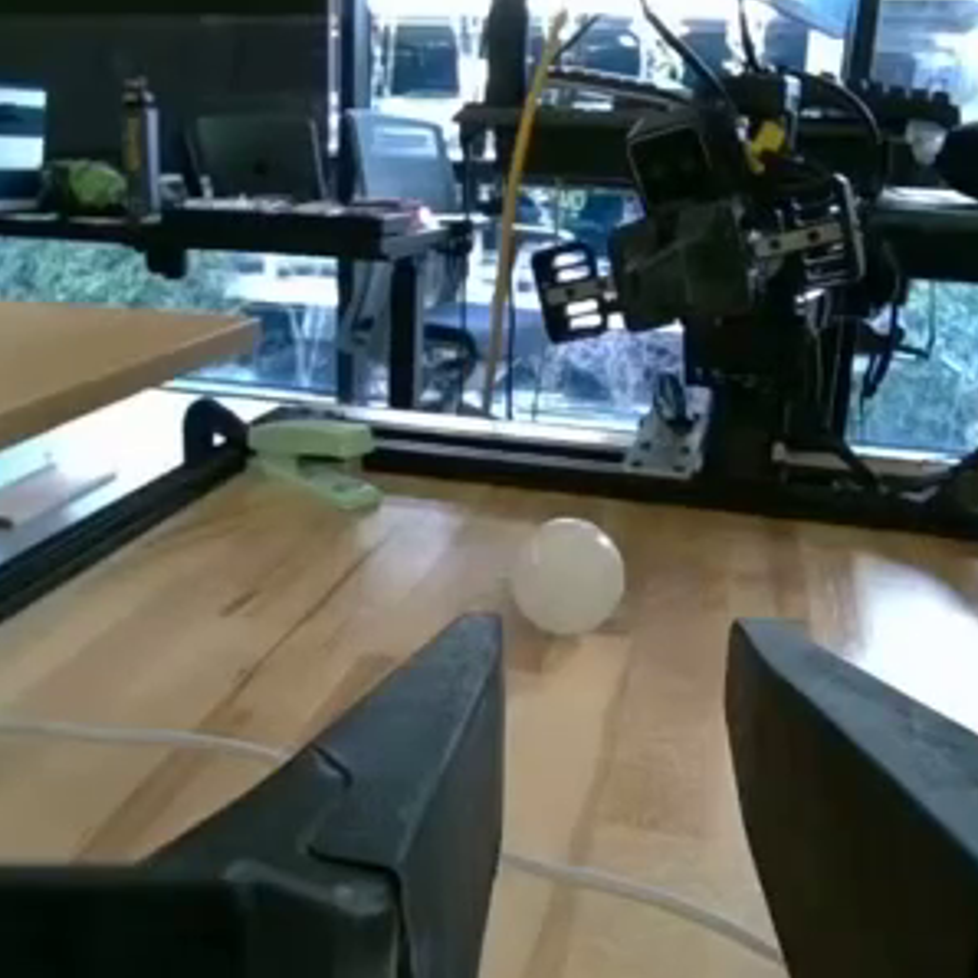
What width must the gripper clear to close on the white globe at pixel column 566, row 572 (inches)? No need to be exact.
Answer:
2 in
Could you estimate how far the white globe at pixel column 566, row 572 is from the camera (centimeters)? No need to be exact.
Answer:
55 cm
